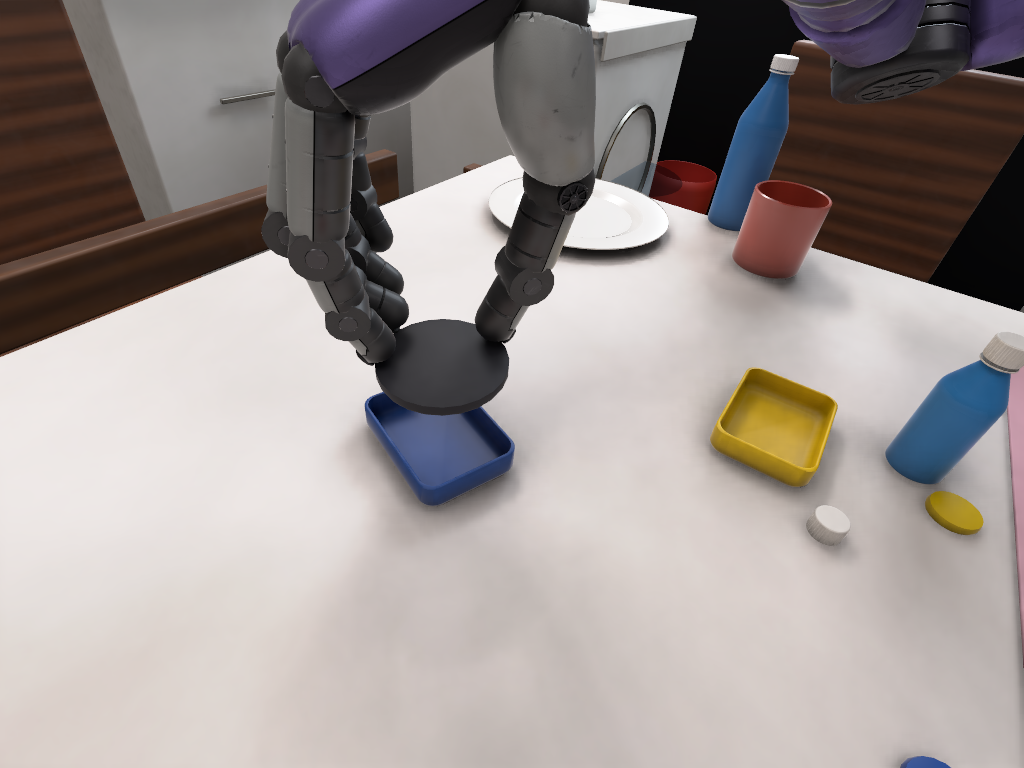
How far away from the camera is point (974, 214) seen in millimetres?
2074

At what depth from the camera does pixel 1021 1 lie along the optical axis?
1.582 feet

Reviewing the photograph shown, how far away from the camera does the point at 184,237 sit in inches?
30.52

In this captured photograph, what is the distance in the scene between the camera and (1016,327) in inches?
25.51

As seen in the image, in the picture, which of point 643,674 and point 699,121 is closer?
point 643,674

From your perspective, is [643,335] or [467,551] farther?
[643,335]

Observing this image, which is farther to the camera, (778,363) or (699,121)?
(699,121)

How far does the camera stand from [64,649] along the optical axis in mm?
297

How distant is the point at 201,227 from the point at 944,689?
94.2 centimetres

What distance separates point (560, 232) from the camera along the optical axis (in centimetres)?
30.5

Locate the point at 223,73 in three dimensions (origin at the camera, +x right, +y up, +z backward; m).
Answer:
(-0.866, 0.932, -1.625)

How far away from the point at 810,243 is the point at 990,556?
0.407m

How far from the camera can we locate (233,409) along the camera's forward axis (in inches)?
17.49

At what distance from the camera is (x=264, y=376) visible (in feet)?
1.568

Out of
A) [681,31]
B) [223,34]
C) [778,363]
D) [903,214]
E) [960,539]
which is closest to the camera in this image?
[960,539]

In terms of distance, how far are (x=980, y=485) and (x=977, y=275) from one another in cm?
232.2

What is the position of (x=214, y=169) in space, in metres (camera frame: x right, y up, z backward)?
(-0.946, 0.682, -1.722)

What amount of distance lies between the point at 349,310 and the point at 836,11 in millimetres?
411

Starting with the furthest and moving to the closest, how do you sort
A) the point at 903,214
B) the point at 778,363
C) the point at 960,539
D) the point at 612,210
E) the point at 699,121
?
the point at 699,121 > the point at 903,214 > the point at 612,210 > the point at 778,363 > the point at 960,539

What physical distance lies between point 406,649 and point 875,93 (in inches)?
27.36

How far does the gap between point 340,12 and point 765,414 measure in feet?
1.441

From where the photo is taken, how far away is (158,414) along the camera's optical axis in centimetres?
43.4

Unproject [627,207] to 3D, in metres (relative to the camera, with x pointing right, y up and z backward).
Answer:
(0.174, 0.266, -0.815)
